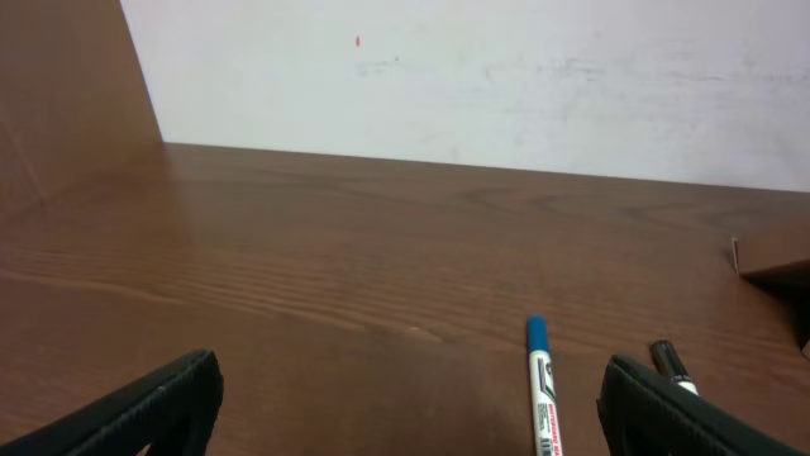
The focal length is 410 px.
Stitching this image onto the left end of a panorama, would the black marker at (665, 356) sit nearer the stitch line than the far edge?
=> Yes
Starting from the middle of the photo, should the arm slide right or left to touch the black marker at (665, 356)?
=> Right
